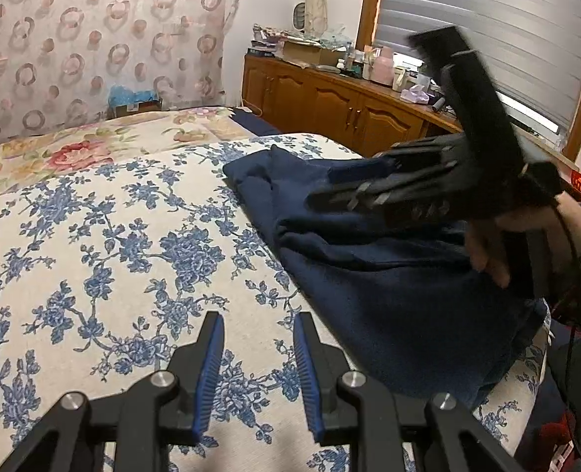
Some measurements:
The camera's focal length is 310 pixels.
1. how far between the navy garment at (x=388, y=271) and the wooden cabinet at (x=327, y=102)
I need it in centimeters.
157.8
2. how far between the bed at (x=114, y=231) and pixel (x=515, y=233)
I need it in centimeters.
31.5
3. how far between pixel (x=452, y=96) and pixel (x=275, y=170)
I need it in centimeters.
22.0
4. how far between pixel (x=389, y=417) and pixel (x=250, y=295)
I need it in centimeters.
16.4
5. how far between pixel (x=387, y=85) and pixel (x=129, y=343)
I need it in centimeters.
181.6
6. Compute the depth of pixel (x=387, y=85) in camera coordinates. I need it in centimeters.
155.9
